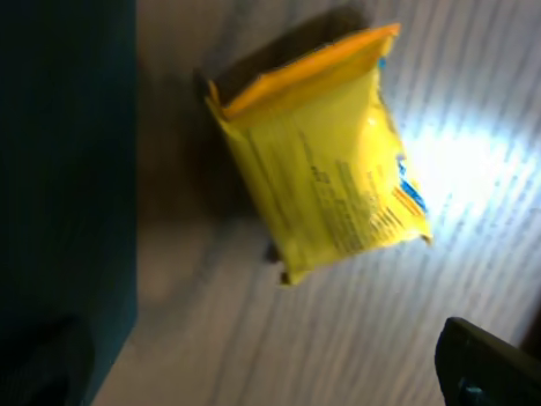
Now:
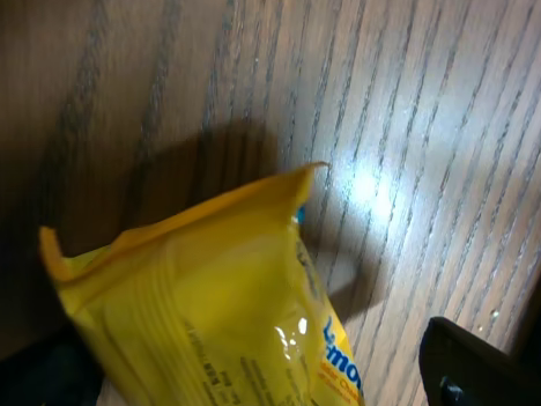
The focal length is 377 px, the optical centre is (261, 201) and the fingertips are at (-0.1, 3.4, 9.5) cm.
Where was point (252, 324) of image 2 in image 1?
[347, 136]
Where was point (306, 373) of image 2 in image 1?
[382, 178]
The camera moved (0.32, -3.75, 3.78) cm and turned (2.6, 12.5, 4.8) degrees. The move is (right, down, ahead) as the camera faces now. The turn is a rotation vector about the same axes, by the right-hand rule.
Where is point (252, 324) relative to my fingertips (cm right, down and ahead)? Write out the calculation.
Match in image 1: (347, 136)
Lens distortion: small
Corrected for the turn = (347, 136) rotated by (-2.6, -12.5, -4.8) degrees = (258, 152)
Parallax in y = 152 − 324 = -172 px
Pixels from centre = 152 − 201 = -49 px
Depth = (focal length × move down − pixels from centre × move ahead) / parallax = (377 × (-3.75) − (-49) × 3.78) / (-172) = (-1413.75 − (-185.22)) / (-172) = -1228.53 / (-172) = 7.1 cm
Right of the camera = (x − centre x) × depth / focal length = (252 − 261) × 7.1 / 377 = -0.2 cm
Down from the camera = (y − centre y) × depth / focal length = (324 − 201) × 7.1 / 377 = 2.3 cm
From the fingertips = (right, down, depth) − fingertips = (-0.2, 2.3, 7.1) − (-0.1, 3.4, 9.5) = (-0.1, -1.1, -2.4) cm
Between the fingers? no
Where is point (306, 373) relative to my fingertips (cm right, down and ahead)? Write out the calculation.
Match in image 1: (382, 178)
Lens distortion: small
Corrected for the turn = (382, 178) rotated by (-2.6, -12.5, -4.8) degrees = (294, 190)
Parallax in y = 190 − 373 = -183 px
Pixels from centre = 190 − 201 = -11 px
Depth = (focal length × move down − pixels from centre × move ahead) / parallax = (377 × (-3.75) − (-11) × 3.78) / (-183) = (-1413.75 − (-41.58)) / (-183) = -1372.17 / (-183) = 7.5 cm
Right of the camera = (x − centre x) × depth / focal length = (306 − 261) × 7.5 / 377 = 0.9 cm
Down from the camera = (y − centre y) × depth / focal length = (373 − 201) × 7.5 / 377 = 3.4 cm
From the fingertips = (right, down, depth) − fingertips = (0.9, 3.4, 7.5) − (-0.1, 3.4, 9.5) = (1.0, 0.0, -2.0) cm
Between the fingers? yes
